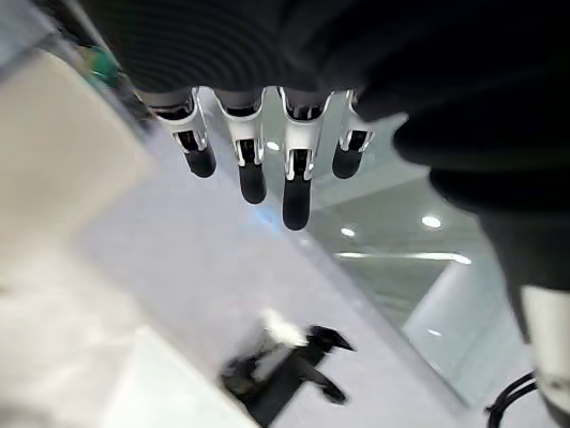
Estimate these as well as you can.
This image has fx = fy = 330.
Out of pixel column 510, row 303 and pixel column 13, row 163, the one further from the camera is pixel column 13, row 163.
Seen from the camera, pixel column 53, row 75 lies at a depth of 0.490 m.
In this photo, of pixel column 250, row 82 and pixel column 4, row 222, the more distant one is pixel column 4, row 222.
